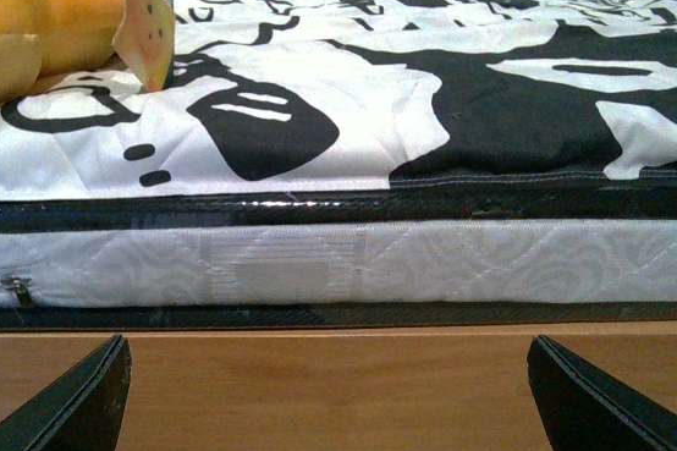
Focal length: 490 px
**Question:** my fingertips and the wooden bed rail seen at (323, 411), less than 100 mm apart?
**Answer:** no

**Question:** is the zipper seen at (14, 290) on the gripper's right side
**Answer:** no

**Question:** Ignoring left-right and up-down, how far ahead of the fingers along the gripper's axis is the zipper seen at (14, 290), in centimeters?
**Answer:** ~13.5 cm

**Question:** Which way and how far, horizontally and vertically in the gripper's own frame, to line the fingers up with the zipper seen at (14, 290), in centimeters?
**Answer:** 15.4 cm left / 8.0 cm down

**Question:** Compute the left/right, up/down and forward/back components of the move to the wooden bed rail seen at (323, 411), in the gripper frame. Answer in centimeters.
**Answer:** 1.2 cm right / 14.2 cm down / 10.9 cm forward

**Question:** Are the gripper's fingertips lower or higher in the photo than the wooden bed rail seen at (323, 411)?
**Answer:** higher

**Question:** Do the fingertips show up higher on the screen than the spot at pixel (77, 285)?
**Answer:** no

